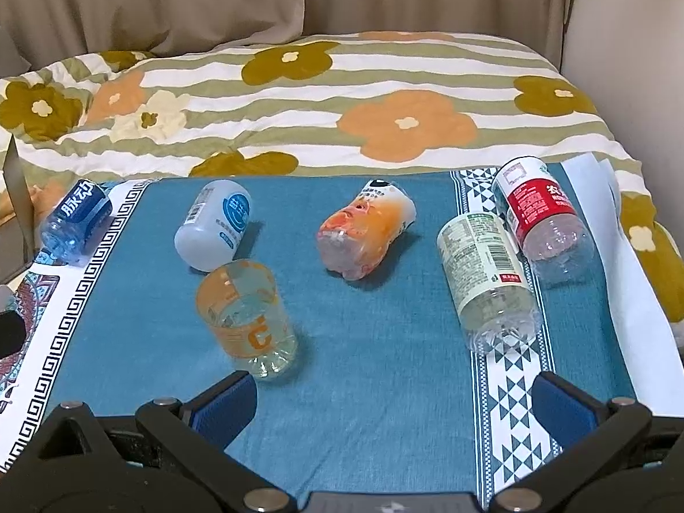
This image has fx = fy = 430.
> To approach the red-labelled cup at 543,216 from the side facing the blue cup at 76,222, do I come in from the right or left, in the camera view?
left
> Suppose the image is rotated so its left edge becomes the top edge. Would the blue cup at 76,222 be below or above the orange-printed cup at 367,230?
above
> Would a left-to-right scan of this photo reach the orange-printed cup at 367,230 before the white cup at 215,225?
no
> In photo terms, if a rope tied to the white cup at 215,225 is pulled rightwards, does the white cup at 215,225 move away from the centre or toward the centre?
toward the centre
